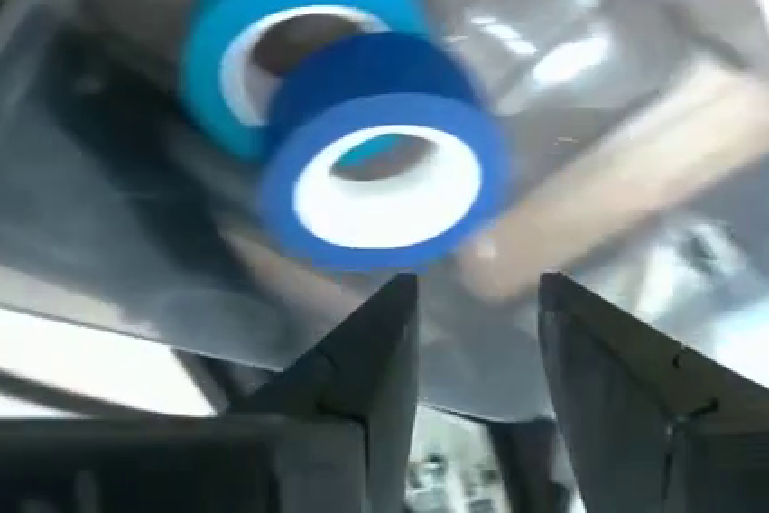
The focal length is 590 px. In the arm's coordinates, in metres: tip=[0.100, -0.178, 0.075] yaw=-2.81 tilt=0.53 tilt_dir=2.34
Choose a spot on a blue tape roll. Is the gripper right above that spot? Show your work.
Blue tape roll: pixel (381, 85)
Where the gripper would land: (389, 29)
Gap right in the picture ~ -0.010 m
Gap up in the picture ~ 0.019 m (measured parallel to the ground, though from here the point appears below the landing spot)
Picture right, in the arm's axes = (cos(yaw), sin(yaw)) = (cos(-2.81), sin(-2.81)) = (-0.946, -0.326)
Picture up, in the arm's axes = (-sin(yaw), cos(yaw)) = (0.326, -0.946)
Move = gap right * picture right + gap up * picture up = -0.010 * (-0.946, -0.326) + 0.019 * (0.326, -0.946) = (0.016, -0.015) m
Goal = tip + move = (0.100, -0.178) + (0.016, -0.015) = (0.116, -0.193) m
Length of the move = sqrt(0.016**2 + (-0.015)**2) = 0.022 m
Lined up (within 0.02 m)? 0.022 >= 0.02, so no
